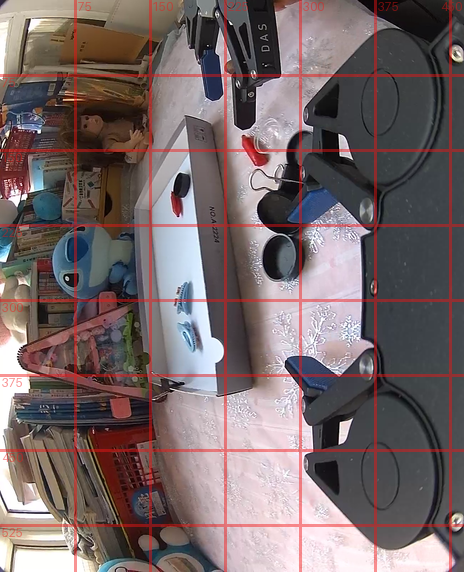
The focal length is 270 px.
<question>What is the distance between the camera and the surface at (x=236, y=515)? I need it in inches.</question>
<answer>Maybe 9.2 inches.</answer>
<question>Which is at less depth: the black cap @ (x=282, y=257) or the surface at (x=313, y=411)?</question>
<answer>Closer: the surface at (x=313, y=411)</answer>
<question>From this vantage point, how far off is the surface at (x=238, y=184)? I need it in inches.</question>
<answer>9.3 inches.</answer>
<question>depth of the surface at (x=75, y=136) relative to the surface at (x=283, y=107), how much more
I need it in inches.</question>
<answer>Around 11.1 inches, I think.</answer>
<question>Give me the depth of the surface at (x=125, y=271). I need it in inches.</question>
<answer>It's 17.9 inches away.</answer>
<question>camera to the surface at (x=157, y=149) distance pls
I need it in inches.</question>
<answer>Close to 18.1 inches.</answer>
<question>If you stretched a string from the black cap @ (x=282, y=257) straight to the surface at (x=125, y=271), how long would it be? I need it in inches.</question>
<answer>Roughly 13.7 inches in a straight line.</answer>
